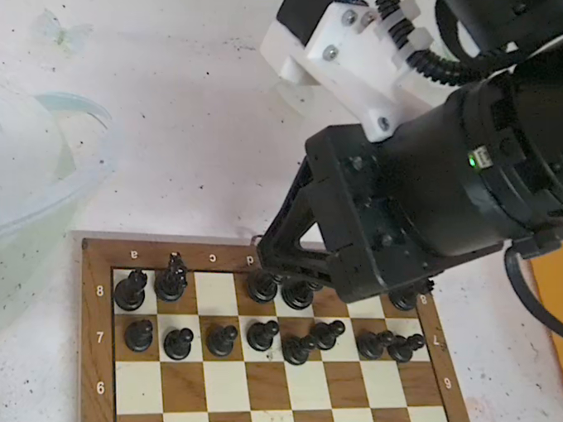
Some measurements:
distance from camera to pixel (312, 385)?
35.0 centimetres
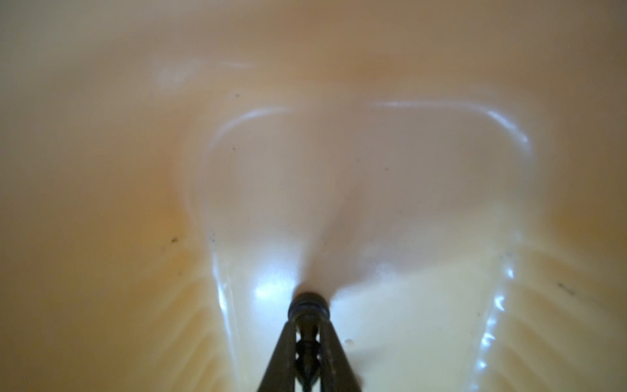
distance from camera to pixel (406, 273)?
9.8 centimetres
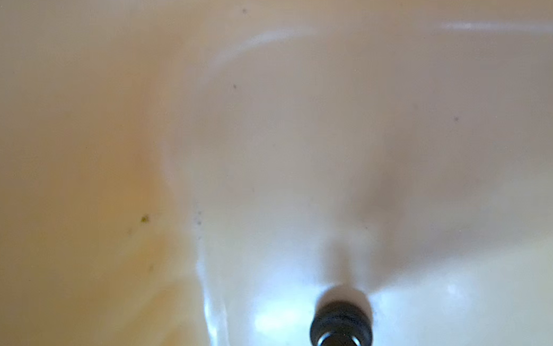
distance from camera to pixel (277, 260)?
11.2 centimetres
